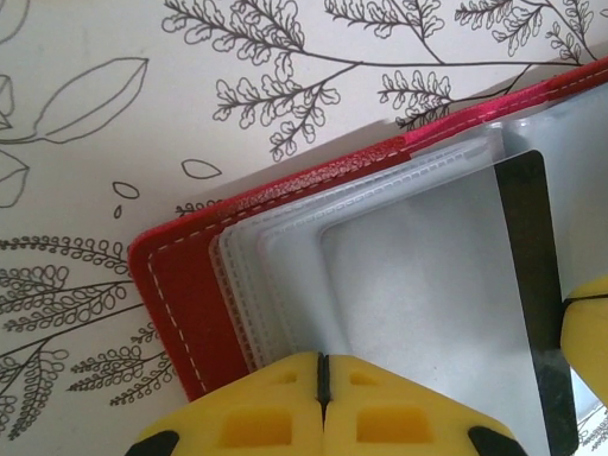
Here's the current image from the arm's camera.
Q1. In this picture, how far from the camera is the thin grey plastic card at pixel column 429, row 279 in centimetres? Number only.
A1. 10.0

Q2. How far is the spot at column 448, row 306 from where the picture was taken in centimetres? Number only.
A2. 10.3

Q3. How far is the thin grey plastic card at pixel column 429, row 279 located from the spot at column 492, row 308 in centimetres? Number only.
A3. 2.0

Q4. What's the length of the vector from the spot at column 419, row 27 to the spot at column 282, row 189 in centimetres? Number only.
A4. 4.5

Q5. Let me know whether the spot at column 284, row 217 is farther from the camera than 5.9 centimeters. Reply YES or NO.
A5. YES

Q6. Quick one: depth of the spot at column 492, row 308 in centimetres? Number only.
A6. 10.7

Q7. At what distance from the camera does the spot at column 13, row 198 appear in centimetres? Number only.
A7. 7.3

Q8. Distance of the spot at column 419, row 27 from the lens in centimetres? Number only.
A8. 9.4

